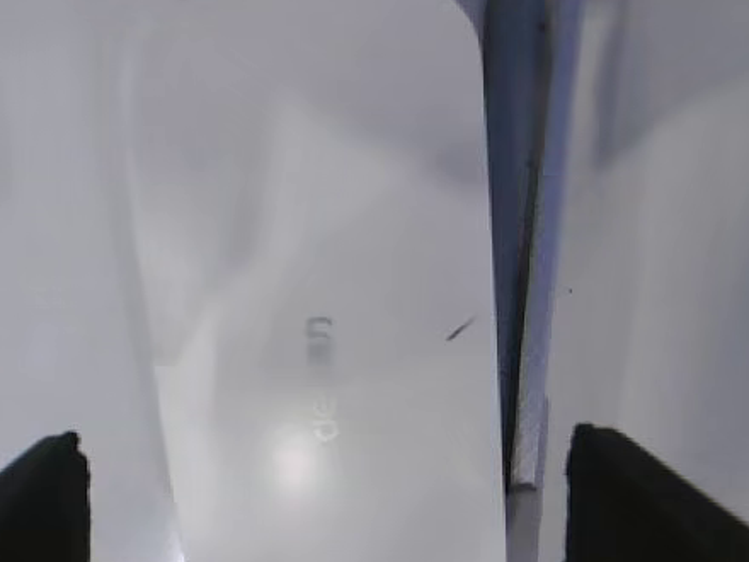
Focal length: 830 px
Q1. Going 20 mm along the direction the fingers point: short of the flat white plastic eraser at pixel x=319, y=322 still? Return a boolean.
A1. true

